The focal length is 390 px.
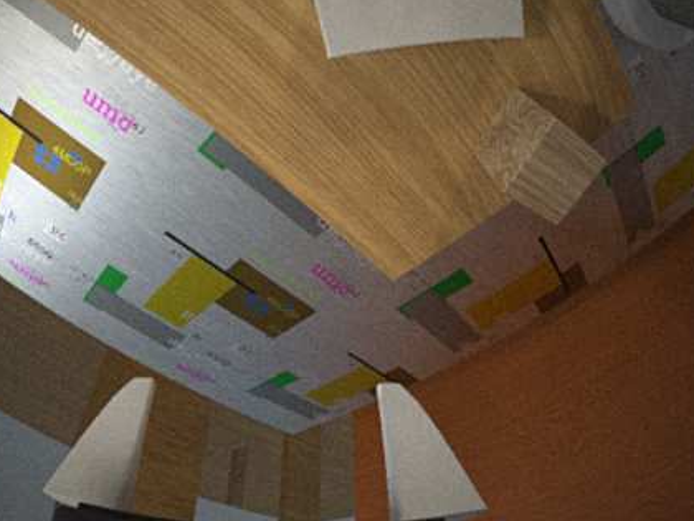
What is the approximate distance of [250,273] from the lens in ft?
0.924

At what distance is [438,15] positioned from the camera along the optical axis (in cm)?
15.2

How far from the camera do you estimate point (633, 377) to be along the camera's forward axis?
349mm

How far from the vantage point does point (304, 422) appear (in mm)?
448

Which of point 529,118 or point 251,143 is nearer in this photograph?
point 529,118

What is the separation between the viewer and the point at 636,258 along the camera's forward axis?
1.366ft

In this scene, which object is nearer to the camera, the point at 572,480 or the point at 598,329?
the point at 572,480

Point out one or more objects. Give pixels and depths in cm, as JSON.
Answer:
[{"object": "block", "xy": [418, 9], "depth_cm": 15.0}, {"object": "cube", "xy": [537, 157], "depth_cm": 17.7}]

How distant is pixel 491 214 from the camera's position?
25.8 centimetres

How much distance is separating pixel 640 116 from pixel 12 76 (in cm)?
41.5

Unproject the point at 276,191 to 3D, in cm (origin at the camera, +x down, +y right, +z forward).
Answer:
(-4.3, -4.3, 23.7)

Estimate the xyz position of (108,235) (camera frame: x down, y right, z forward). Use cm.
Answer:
(-1.8, -17.3, 24.9)

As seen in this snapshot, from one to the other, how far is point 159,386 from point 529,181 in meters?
1.527

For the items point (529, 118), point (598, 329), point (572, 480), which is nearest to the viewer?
point (529, 118)

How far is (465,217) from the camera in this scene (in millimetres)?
258

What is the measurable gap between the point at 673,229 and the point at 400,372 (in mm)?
404

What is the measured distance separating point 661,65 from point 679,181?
0.109 m

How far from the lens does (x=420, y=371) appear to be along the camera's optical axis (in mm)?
382
